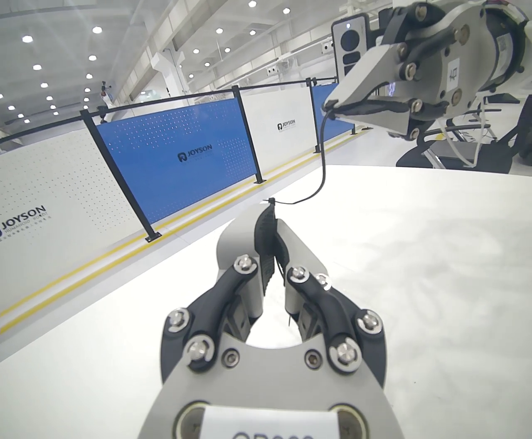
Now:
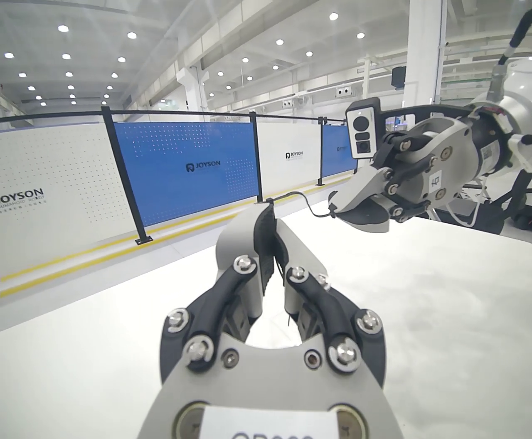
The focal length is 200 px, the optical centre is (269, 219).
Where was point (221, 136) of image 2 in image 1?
[208, 118]
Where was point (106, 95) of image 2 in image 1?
[86, 99]
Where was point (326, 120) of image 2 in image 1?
[316, 81]
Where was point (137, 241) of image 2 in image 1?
[147, 239]
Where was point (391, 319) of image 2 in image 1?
[402, 274]
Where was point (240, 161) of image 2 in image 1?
[232, 141]
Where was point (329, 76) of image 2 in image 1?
[312, 32]
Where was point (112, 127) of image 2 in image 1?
[95, 131]
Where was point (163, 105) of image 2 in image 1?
[144, 97]
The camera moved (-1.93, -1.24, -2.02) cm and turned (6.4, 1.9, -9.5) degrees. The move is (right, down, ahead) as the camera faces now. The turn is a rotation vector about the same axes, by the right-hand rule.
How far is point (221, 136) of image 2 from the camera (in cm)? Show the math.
In image 1: (208, 118)
Lens distortion: small
With the camera's turn undone = (208, 118) rotated by (-6.4, -1.9, 9.5) degrees = (219, 135)
Parallax in x = 219 − 221 = -2 px, too small to triangulate
Estimated depth ≈ 211.4 cm
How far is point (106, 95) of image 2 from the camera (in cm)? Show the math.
In image 1: (86, 99)
Lens distortion: too large to triangulate
Estimated depth ≈ 560.8 cm
